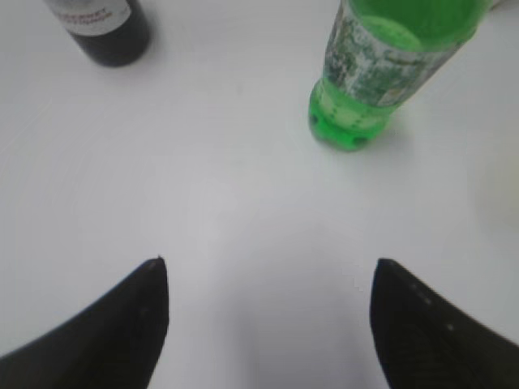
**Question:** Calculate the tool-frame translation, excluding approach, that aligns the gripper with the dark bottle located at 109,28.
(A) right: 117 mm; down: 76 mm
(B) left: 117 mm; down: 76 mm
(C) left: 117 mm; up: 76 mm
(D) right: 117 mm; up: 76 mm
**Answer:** (C) left: 117 mm; up: 76 mm

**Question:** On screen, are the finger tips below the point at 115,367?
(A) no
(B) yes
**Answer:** (A) no

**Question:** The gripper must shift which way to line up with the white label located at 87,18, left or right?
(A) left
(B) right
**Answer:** (A) left

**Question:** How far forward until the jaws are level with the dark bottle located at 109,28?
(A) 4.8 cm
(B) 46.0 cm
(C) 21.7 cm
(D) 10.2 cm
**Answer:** (C) 21.7 cm

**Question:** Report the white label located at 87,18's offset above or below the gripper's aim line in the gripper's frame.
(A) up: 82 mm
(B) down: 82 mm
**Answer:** (A) up: 82 mm

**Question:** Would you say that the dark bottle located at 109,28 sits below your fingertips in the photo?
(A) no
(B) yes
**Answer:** (A) no

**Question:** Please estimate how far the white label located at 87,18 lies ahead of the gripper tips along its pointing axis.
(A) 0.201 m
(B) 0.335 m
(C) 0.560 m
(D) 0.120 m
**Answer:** (A) 0.201 m

